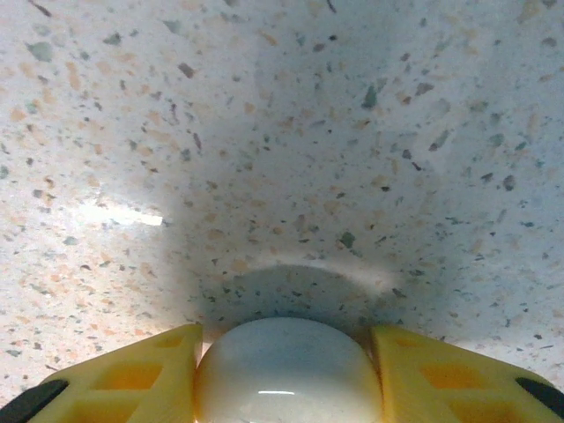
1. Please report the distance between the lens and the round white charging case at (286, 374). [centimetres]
7.3 cm
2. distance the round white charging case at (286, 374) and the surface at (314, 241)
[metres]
0.030 m
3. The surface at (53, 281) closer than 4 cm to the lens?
no
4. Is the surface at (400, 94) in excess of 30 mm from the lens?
yes
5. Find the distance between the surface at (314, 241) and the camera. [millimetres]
80 mm
